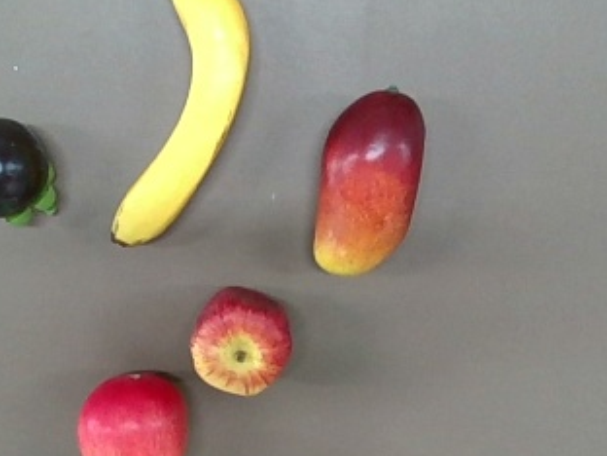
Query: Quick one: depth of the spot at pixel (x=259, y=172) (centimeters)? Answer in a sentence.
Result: Seen from the camera, the spot at pixel (x=259, y=172) lies at a depth of 51.8 centimeters.
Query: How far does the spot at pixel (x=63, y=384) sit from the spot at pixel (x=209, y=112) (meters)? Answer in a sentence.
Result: Measured in 3D, the distance from the spot at pixel (x=209, y=112) to the spot at pixel (x=63, y=384) is 0.232 meters.
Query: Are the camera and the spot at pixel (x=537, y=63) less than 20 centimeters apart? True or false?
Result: false
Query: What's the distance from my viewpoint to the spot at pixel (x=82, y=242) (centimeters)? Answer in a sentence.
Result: Relative to the camera, the spot at pixel (x=82, y=242) sits at a depth of 52.3 centimeters.
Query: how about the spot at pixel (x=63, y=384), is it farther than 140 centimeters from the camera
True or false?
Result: false
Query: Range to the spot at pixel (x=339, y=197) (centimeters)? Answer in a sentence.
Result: Seen from the camera, the spot at pixel (x=339, y=197) lies at a depth of 47.4 centimeters.
